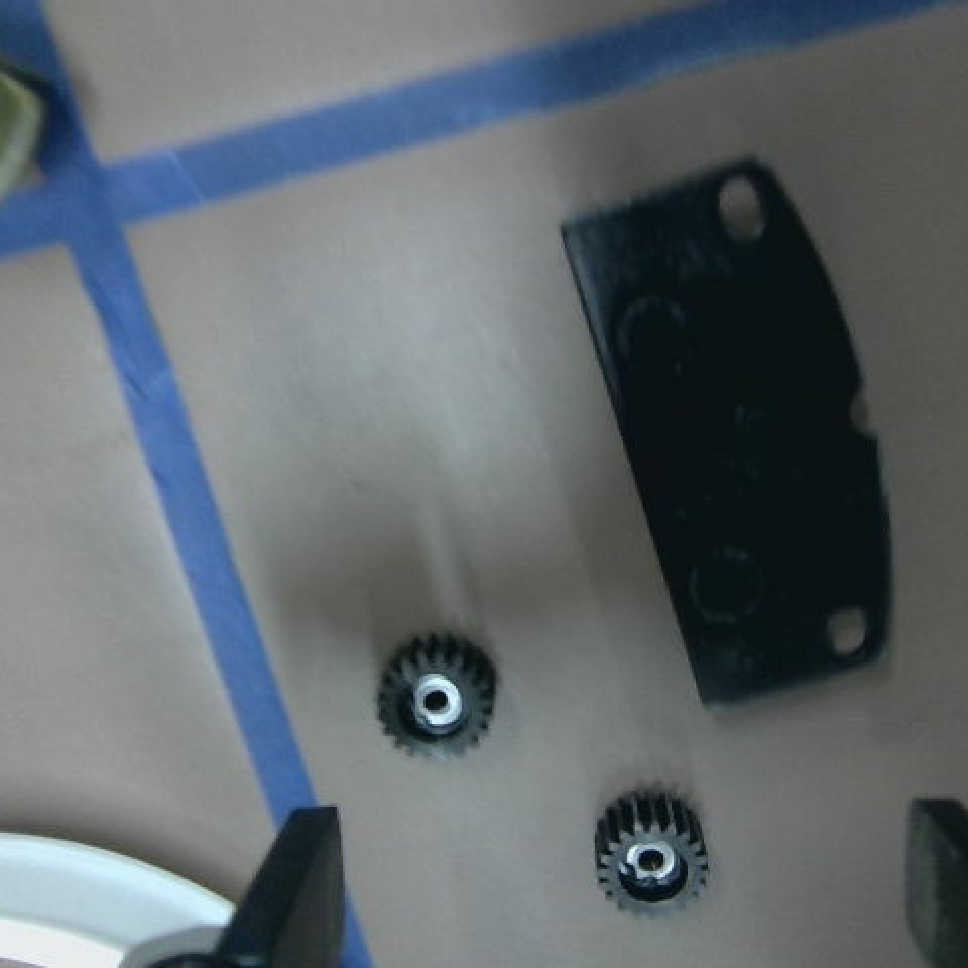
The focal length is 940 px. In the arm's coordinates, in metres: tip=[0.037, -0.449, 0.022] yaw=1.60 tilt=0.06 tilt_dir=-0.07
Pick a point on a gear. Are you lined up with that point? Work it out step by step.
Gear: at (650, 848)
Going straight down, the gripper lands at: (611, 761)
Offset right in the picture ~ 0.008 m
Offset up in the picture ~ -0.017 m
Picture right, in the arm's axes = (cos(yaw), sin(yaw)) = (cos(1.60), sin(1.60)) = (-0.029, 1.000)
Picture up, in the arm's axes = (-sin(yaw), cos(yaw)) = (-1.000, -0.029)
Move = offset right * picture right + offset up * picture up = 0.008 * (-0.029, 1.000) + (-0.017) * (-1.000, -0.029) = (0.017, 0.008) m
New position = tip + move = (0.037, -0.449) + (0.017, 0.008) = (0.054, -0.441) m
Distance to move = sqrt(0.017**2 + 0.008**2) = 0.019 m
Lined up (within 0.02 m)? 0.019 < 0.02, so yes
